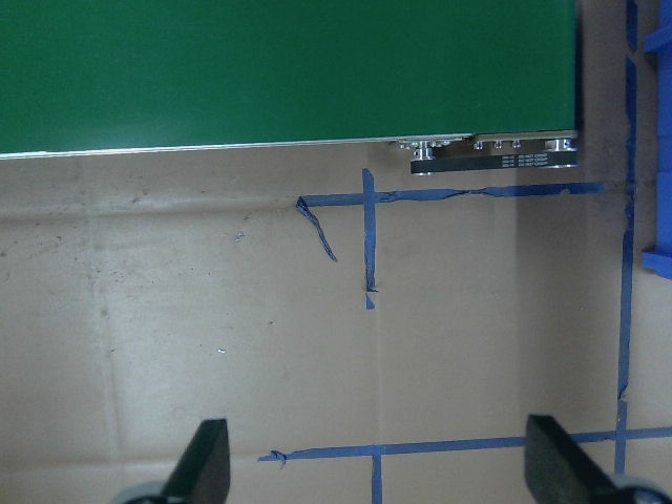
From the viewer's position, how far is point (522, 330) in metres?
0.461

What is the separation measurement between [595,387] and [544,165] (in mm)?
238

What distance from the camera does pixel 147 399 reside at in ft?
1.506

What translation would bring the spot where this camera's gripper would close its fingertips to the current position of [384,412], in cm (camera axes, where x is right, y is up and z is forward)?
(3.3, -9.6, 30.7)

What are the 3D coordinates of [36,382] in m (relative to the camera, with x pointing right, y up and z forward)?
(-0.282, -0.122, 0.454)

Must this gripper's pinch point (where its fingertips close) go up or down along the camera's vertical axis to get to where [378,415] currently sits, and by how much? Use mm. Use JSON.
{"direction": "down", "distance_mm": 99}

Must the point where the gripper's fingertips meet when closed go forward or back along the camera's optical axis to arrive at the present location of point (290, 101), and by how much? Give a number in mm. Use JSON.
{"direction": "forward", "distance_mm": 200}

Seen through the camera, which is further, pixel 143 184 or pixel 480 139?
pixel 143 184

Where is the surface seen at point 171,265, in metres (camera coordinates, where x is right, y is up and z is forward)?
(-0.151, -0.012, 0.444)

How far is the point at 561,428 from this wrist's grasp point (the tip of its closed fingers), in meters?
0.057

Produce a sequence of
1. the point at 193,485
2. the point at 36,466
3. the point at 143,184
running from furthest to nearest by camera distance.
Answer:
the point at 36,466, the point at 143,184, the point at 193,485

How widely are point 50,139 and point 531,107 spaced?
357 mm

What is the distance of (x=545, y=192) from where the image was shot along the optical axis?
1.460 feet

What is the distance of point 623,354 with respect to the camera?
0.467 m

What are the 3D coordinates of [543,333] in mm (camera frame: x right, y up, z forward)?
(194, -77, 462)

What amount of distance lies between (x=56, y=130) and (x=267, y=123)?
0.154m

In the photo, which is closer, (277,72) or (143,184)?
(277,72)

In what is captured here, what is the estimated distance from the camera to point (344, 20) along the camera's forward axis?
1.167 ft

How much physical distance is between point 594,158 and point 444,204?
0.142 metres

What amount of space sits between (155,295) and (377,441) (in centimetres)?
25.1

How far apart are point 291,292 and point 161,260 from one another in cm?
12.1

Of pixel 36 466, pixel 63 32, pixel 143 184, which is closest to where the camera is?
pixel 63 32

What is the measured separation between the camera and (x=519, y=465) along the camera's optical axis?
478mm

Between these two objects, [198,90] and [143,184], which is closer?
[198,90]

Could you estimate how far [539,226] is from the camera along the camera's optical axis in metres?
0.449

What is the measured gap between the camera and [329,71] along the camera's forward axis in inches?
14.13

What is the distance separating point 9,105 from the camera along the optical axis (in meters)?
0.355
